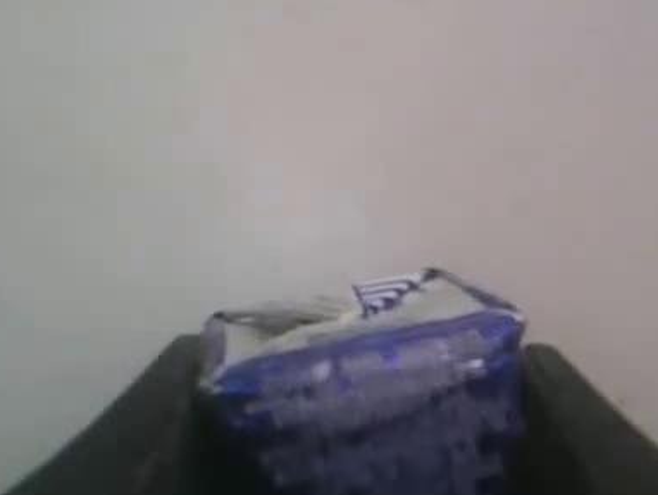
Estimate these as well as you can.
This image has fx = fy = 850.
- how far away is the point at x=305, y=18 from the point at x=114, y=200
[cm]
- I'd say 4.7 cm.
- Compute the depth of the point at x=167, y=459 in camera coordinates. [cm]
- Around 8.6 cm.
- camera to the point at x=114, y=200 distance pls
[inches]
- Looks like 5.8 in.
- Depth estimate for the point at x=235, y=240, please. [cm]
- That's 15.1 cm.
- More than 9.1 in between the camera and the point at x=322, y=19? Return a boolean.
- false
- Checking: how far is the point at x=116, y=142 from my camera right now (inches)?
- Somewhere near 5.8 in.
